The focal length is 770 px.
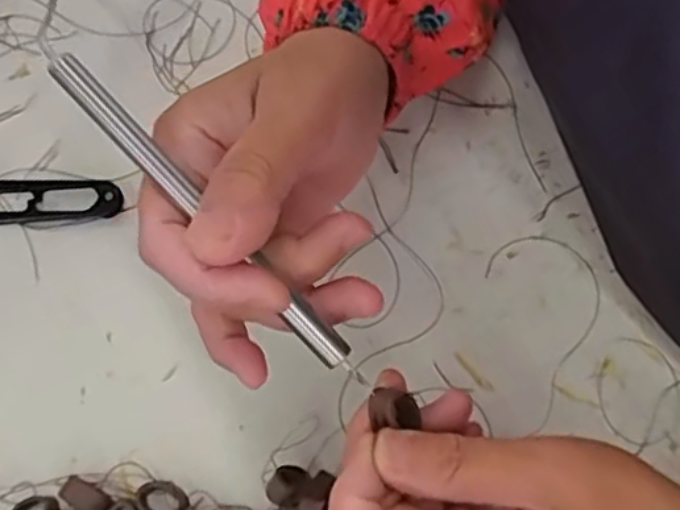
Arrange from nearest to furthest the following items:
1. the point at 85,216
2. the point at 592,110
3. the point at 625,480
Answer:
the point at 625,480
the point at 592,110
the point at 85,216

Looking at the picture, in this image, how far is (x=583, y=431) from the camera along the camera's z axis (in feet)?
1.07

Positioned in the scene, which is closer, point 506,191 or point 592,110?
point 592,110

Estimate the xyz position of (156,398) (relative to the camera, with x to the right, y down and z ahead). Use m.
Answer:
(-0.081, 0.063, 0.344)

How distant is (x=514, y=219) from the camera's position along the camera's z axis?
13.84 inches

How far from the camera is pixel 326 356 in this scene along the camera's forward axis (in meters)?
0.24

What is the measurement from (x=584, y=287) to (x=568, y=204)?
0.04 m

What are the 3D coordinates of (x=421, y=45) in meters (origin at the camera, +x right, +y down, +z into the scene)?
(0.033, -0.086, 0.309)

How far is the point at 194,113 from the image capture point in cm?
24.4

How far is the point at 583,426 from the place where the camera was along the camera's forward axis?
32.6cm

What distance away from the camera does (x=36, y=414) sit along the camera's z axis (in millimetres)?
346

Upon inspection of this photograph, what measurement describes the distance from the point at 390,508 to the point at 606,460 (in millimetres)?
70

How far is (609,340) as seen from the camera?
33.3cm

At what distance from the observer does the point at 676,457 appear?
1.044 feet

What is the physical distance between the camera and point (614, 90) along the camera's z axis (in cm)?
27.4

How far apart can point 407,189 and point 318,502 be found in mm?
145

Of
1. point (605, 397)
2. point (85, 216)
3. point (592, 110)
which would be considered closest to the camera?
point (592, 110)

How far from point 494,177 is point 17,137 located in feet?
0.77

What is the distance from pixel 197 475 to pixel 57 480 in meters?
0.06

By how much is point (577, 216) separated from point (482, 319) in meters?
0.07

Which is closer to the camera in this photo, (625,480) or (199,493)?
(625,480)

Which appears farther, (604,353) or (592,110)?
(604,353)

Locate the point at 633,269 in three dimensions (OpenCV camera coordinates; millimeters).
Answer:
(127, 6, 331)
